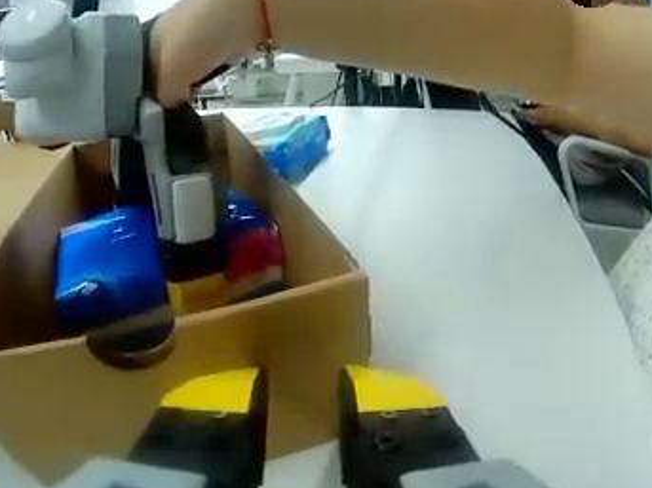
The surface at (360,147) sits 548 mm from the camera.
Of the surface at (75,395) and the surface at (445,213), the one with the larger depth is the surface at (445,213).
The segment joining the surface at (580,154) and the surface at (183,468) has a length of 1048 mm.
Along the camera's viewing axis, the surface at (101,281) is 185 mm out.
Out of the surface at (183,468) and the surface at (244,293), the one further from the camera is the surface at (244,293).
From the lens, the surface at (580,154) is about 836 mm away.
